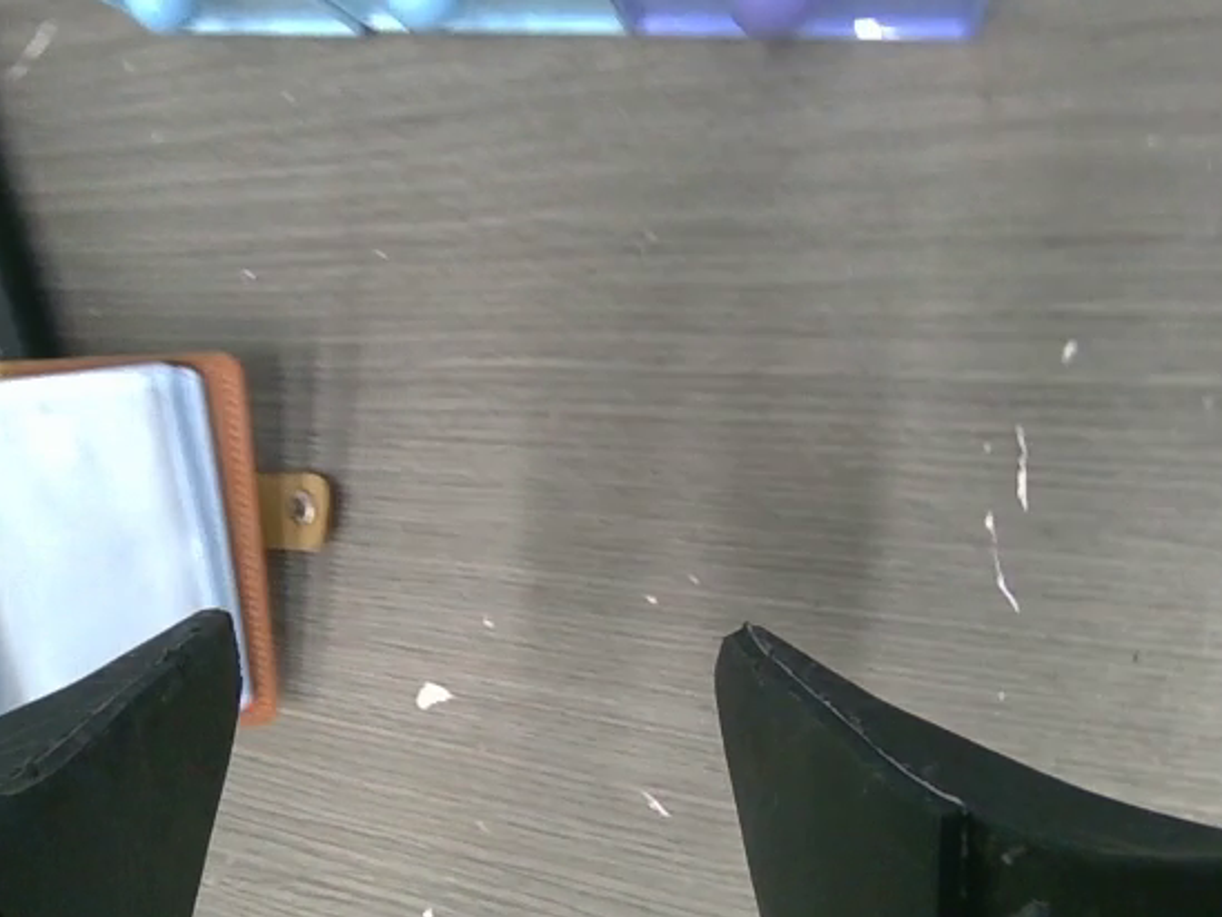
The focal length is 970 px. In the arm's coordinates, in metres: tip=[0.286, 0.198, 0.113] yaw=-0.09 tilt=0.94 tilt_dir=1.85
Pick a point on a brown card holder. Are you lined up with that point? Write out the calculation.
Brown card holder: pixel (277, 506)
Spot straight below the gripper: (655, 594)
Gap right in the image ≈ -0.109 m
Gap up in the image ≈ 0.020 m
Image right, in the arm's axes = (cos(yaw), sin(yaw)) = (cos(-0.09), sin(-0.09)) = (0.996, -0.090)
Image up, in the arm's axes = (-sin(yaw), cos(yaw)) = (0.090, 0.996)
Move = gap right × image right + gap up × image up = -0.109 × (0.996, -0.090) + 0.020 × (0.090, 0.996) = (-0.107, 0.030) m
Goal = tip + move = (0.286, 0.198) + (-0.107, 0.030) = (0.179, 0.228) m
Length of the move = √((-0.107)² + 0.030²) = 0.111 m
Lined up (within 0.02 m)? 0.111 ≥ 0.02, so no
